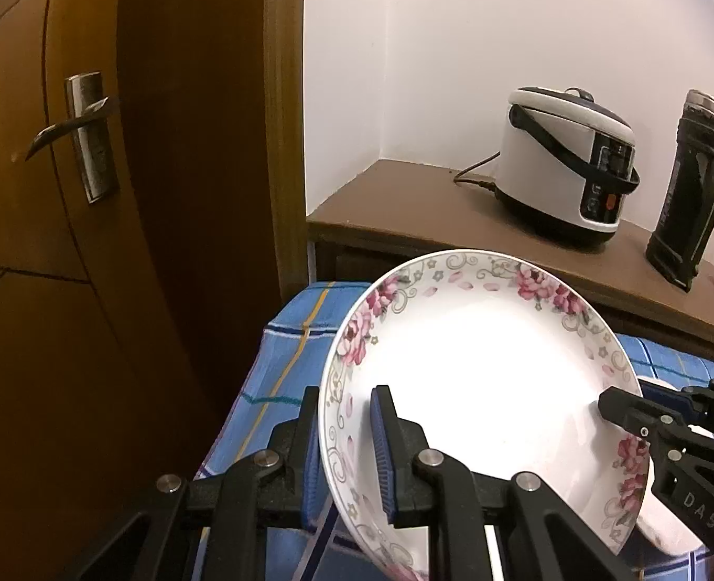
If I'm looking through this camera, how far away is the point at <460, 306>? In cm, please.
16.8 centimeters
If I'm looking through this camera, how far away is the point at <556, 183>? In cm, please.
33.7 centimeters
If I'm looking through this camera, how far away is the point at <514, 134>? In cm, please.
36.8 centimeters
If I'm looking through this camera, how far away is the point at <443, 457>? In cm, please.
7.4 centimeters
If I'm looking through this camera, how far away is the point at <226, 64>? In cm, please.
22.0 centimeters
If I'm looking through this camera, how far away is the point at <306, 516>? In cm, please.
6.2 centimeters
